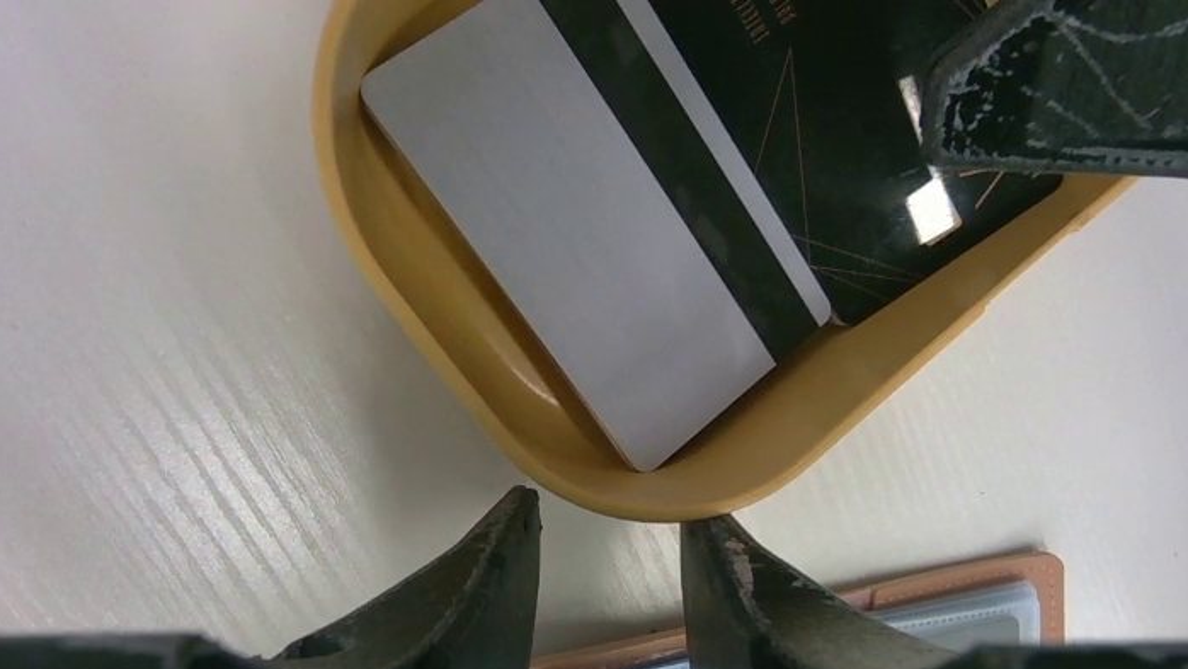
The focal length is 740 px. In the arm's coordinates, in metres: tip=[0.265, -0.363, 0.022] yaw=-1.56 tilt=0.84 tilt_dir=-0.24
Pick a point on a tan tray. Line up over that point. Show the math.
Tan tray: pixel (783, 424)
Going straight down, the gripper lands at: (608, 502)
Offset right in the image: about 0.026 m
Offset up in the image: about 0.018 m
Image right, in the arm's axes = (cos(yaw), sin(yaw)) = (cos(-1.56), sin(-1.56)) = (0.011, -1.000)
Image up, in the arm's axes = (-sin(yaw), cos(yaw)) = (1.000, 0.011)
Move = offset right * image right + offset up * image up = 0.026 * (0.011, -1.000) + 0.018 * (1.000, 0.011) = (0.018, -0.026) m
Target = tip + move = (0.265, -0.363) + (0.018, -0.026) = (0.283, -0.389) m
Length of the move = sqrt(0.018^2 + (-0.026)^2) = 0.032 m
Lined up before the move (within 0.02 m)? 0.032 >= 0.02, so no
